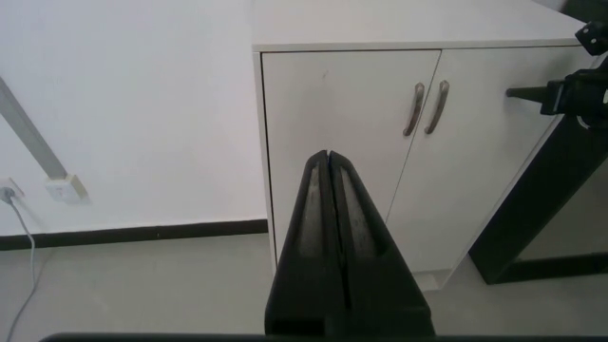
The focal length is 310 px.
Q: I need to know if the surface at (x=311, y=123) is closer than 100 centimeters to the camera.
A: yes
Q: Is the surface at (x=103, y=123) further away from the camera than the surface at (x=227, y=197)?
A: no
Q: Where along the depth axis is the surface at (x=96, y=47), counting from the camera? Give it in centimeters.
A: 57.0 centimeters from the camera.
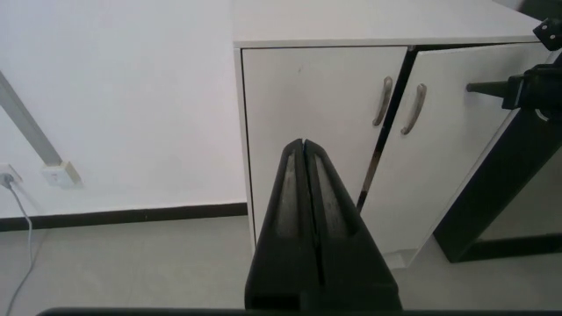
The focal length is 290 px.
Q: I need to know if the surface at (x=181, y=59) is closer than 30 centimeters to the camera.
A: no
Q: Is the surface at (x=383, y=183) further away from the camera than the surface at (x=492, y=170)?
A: no
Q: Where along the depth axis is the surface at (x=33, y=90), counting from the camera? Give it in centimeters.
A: 62.2 centimeters from the camera.
